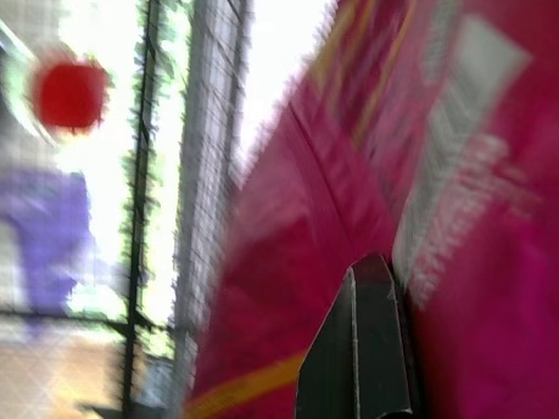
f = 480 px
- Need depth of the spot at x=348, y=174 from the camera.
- 13.1 cm
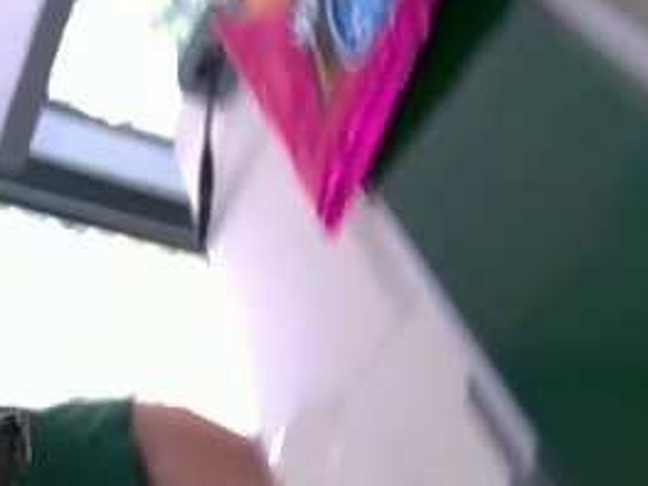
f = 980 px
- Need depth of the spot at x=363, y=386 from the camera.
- 46.6 cm
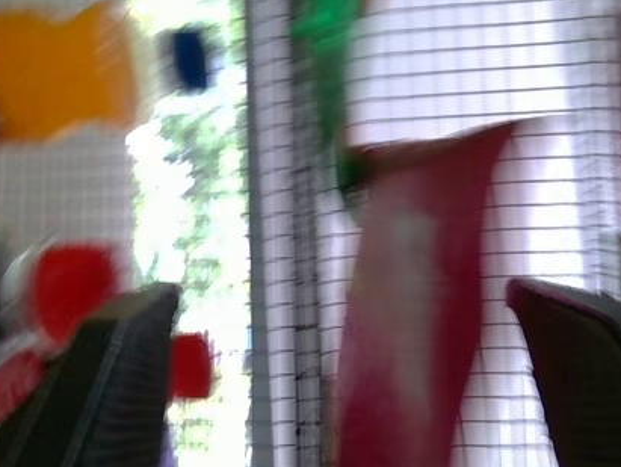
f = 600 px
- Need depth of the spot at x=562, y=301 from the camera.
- 8.9 cm
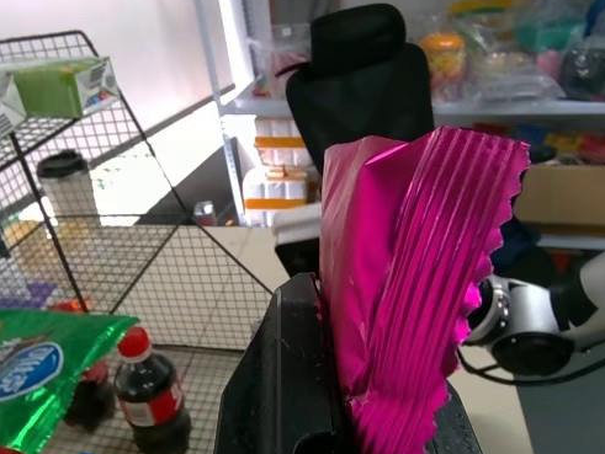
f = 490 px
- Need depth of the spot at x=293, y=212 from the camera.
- 28.8 cm
